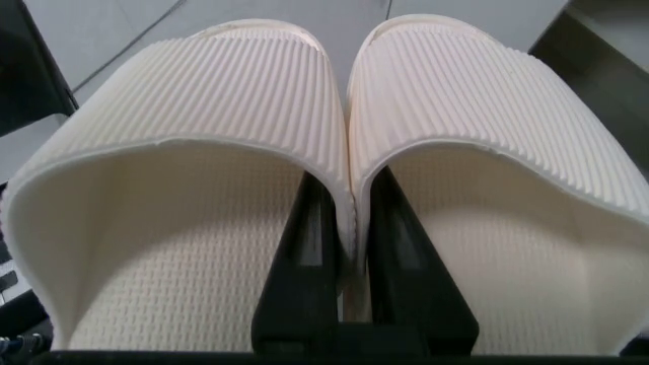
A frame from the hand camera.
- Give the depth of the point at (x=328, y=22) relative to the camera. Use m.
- 0.558 m
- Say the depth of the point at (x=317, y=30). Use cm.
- 58.0 cm
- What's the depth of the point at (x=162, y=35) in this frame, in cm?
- 81.6 cm
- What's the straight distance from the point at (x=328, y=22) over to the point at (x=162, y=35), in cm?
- 48.8 cm
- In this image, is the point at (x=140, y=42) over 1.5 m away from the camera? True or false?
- false
